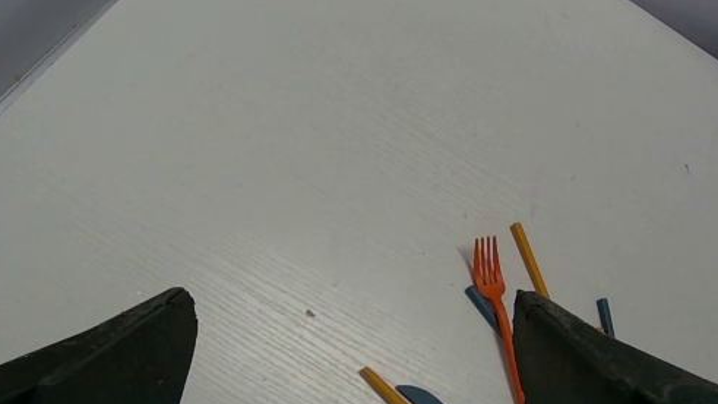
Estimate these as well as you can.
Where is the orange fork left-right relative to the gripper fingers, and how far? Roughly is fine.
10 cm to the right
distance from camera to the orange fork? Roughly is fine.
Approx. 45 cm
